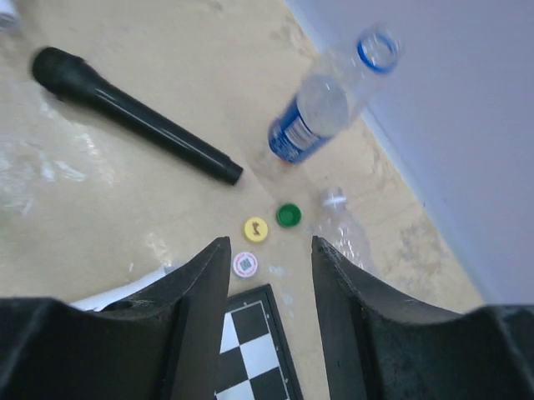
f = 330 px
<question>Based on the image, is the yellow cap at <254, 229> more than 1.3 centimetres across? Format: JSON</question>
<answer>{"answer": true}</answer>
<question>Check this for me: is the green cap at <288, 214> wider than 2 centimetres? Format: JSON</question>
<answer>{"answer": true}</answer>
